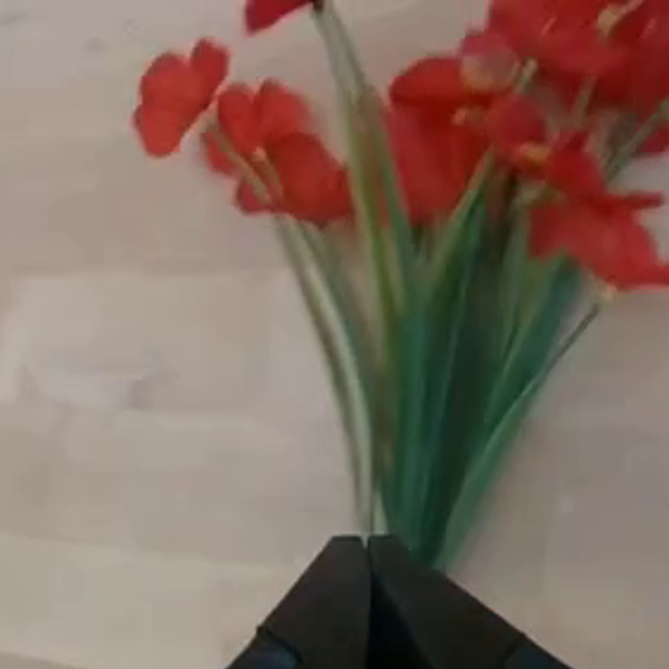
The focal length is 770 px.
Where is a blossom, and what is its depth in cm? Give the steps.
Location: (181, 81)
Edge pixels: (141, 135), (212, 43)
Span in the image = √((212 - 141)² + (135 - 43)²) = 116 px
True span ≈ 3.9 cm
Depth = focal length · true span / span in the image = 770 · 3.9 / 116 = 25.9 cm
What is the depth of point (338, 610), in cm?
7.9
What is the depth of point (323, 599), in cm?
8.2
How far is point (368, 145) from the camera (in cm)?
23.2
